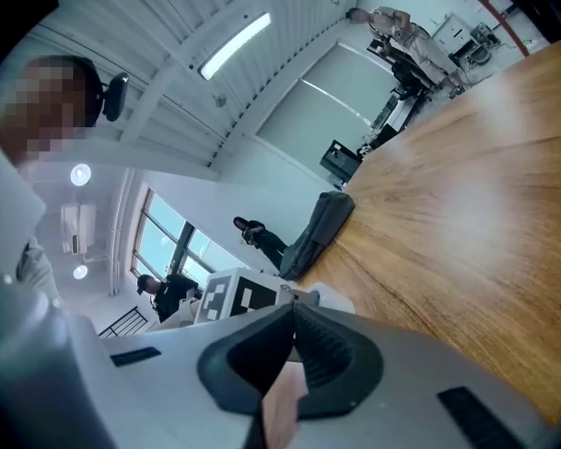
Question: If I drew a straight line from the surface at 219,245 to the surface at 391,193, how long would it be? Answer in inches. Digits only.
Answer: 141.7

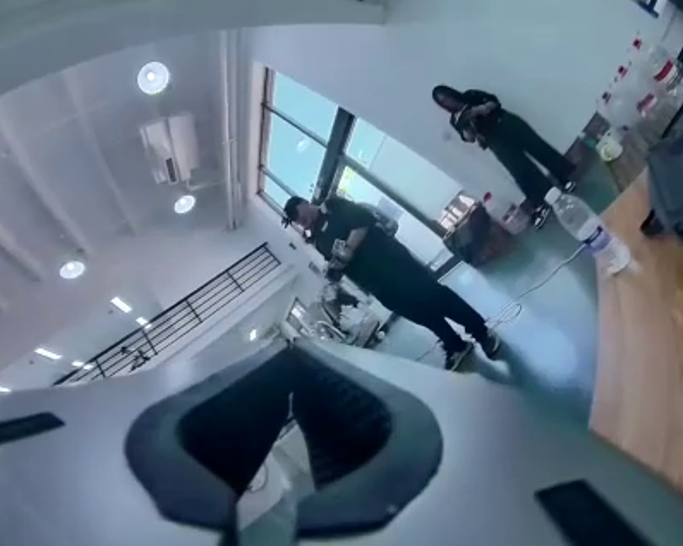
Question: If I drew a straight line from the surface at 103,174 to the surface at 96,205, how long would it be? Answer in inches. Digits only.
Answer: 35.4

